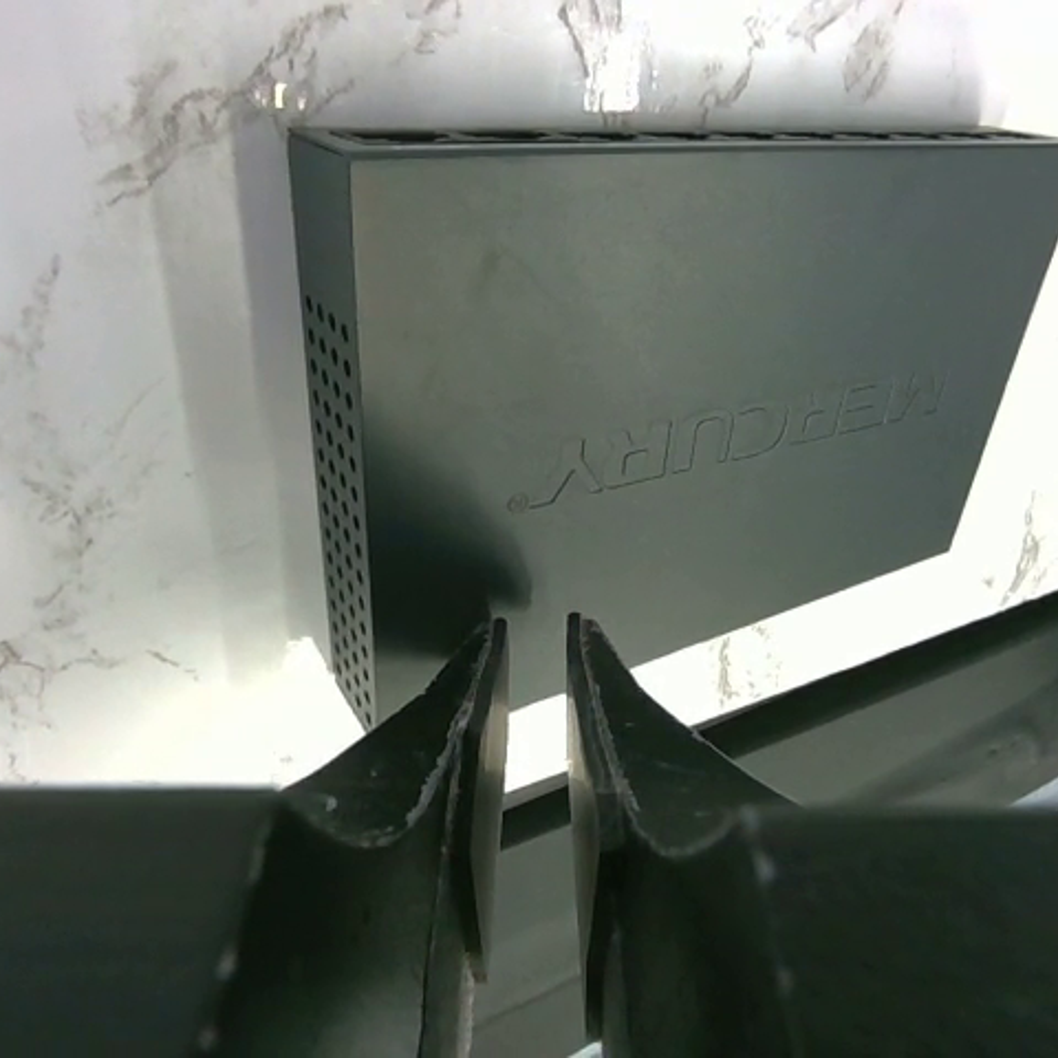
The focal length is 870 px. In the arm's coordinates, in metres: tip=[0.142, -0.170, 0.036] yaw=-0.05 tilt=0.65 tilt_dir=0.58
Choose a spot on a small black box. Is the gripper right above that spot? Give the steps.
Small black box: pixel (668, 386)
Spot straight below the gripper: (517, 627)
Gap right in the image ≈ 0.030 m
Gap up in the image ≈ 0.039 m
Image right, in the arm's axes = (cos(yaw), sin(yaw)) = (cos(-0.05), sin(-0.05)) = (0.999, -0.050)
Image up, in the arm's axes = (-sin(yaw), cos(yaw)) = (0.050, 0.999)
Move = gap right * image right + gap up * image up = 0.030 * (0.999, -0.050) + 0.039 * (0.050, 0.999) = (0.032, 0.037) m
New position = tip + move = (0.142, -0.170) + (0.032, 0.037) = (0.174, -0.133) m
Length of the move = sqrt(0.032^2 + 0.037^2) = 0.049 m
Lined up (within 0.02 m)? 0.049 >= 0.02, so no
